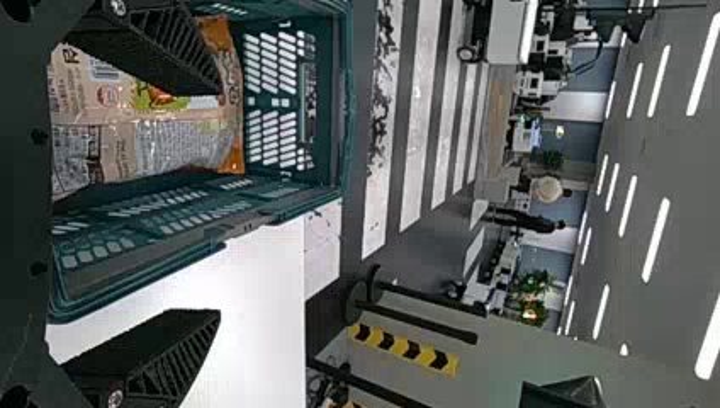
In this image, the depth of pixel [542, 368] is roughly 7.8 feet.
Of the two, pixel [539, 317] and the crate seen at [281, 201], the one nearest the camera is the crate seen at [281, 201].
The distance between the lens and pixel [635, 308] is 18.0 feet.
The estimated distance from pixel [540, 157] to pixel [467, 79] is 33.5 feet.
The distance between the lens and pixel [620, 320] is 20.1 feet.
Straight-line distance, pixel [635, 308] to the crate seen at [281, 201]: 22.5 feet.
